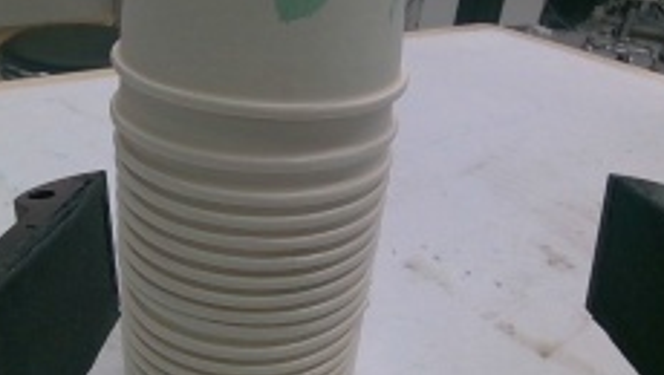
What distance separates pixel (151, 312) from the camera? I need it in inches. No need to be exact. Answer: 6
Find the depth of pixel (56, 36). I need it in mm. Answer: 1255
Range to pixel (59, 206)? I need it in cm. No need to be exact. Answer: 9
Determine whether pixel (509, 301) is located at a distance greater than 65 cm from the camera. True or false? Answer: False.
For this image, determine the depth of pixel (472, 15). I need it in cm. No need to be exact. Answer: 156
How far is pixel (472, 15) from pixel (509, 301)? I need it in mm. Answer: 1392
